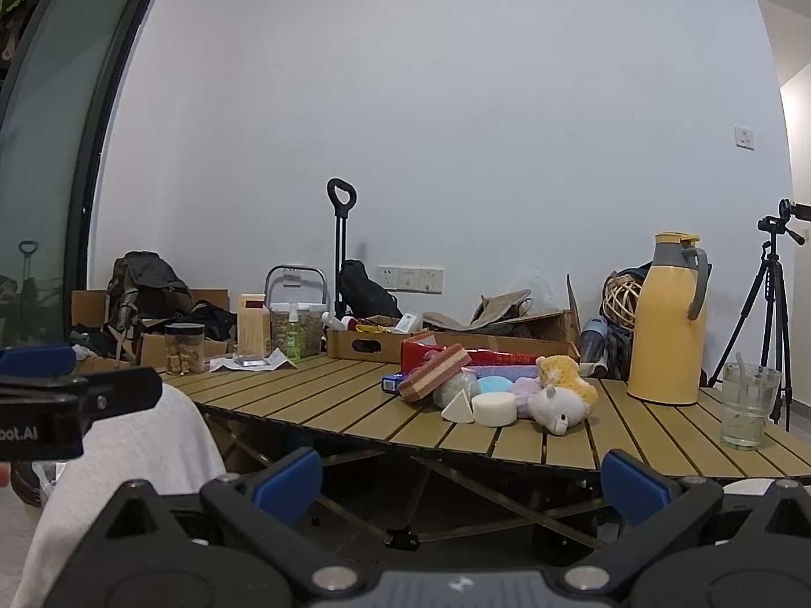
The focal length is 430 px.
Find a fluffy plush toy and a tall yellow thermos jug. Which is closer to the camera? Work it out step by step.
Fluffy plush toy: pixel (556, 370), depth ≈ 59.3 cm
Tall yellow thermos jug: pixel (665, 368), depth ≈ 69.9 cm
Comparison: 59.3 < 69.9
Answer: fluffy plush toy
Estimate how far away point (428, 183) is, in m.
1.51
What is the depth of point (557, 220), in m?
1.45
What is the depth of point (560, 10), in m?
1.32
